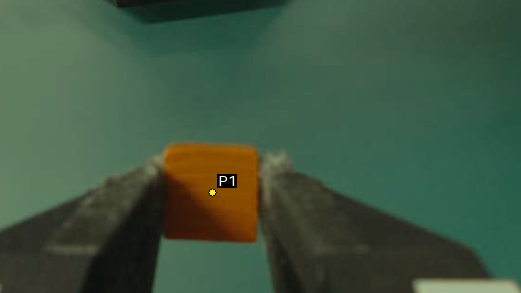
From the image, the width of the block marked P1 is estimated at 2cm.
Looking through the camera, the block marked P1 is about 15cm away.
